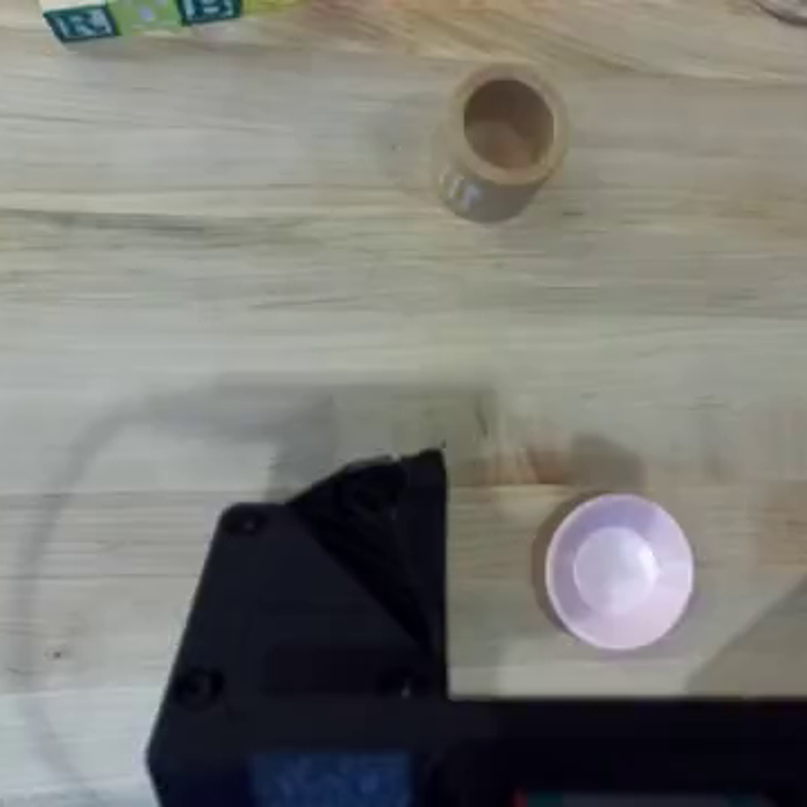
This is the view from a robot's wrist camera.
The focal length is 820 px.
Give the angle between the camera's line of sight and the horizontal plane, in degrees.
82 deg
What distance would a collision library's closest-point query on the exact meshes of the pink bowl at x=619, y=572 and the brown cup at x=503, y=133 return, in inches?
6 inches
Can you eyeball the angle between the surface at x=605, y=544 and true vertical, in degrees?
87 deg
